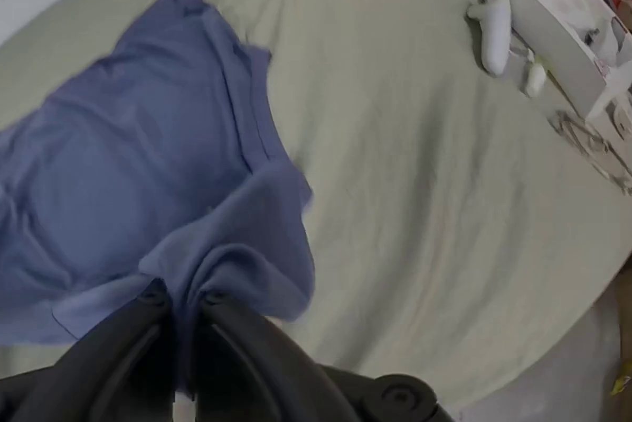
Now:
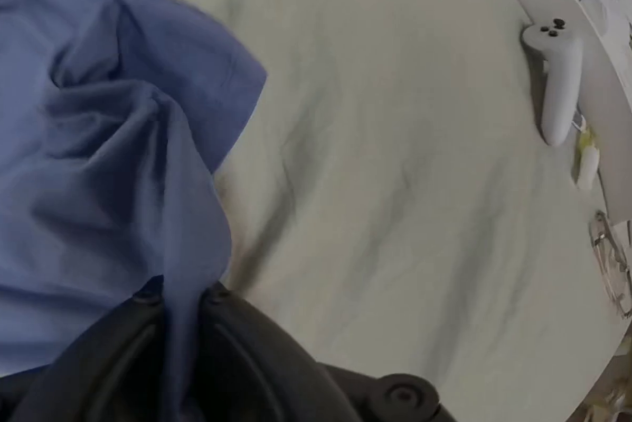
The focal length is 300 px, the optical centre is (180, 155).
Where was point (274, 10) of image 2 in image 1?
[296, 42]
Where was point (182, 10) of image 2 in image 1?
[248, 49]
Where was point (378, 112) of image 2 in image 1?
[355, 80]
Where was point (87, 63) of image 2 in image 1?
[202, 80]
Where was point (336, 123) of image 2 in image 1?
[332, 89]
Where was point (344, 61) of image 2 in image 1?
[335, 60]
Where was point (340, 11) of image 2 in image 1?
[332, 35]
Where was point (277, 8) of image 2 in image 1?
[298, 41]
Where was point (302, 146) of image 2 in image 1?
[315, 101]
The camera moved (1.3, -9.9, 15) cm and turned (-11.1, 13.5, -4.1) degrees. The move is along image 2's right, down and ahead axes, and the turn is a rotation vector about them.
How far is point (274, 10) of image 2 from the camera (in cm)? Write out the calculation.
Same point in image 1: (296, 42)
Lens distortion: too large to triangulate
Depth by eye ≈ 17.9 cm
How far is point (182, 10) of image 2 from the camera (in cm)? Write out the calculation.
Same point in image 1: (248, 49)
Lens distortion: too large to triangulate
Depth by eye ≈ 17.6 cm
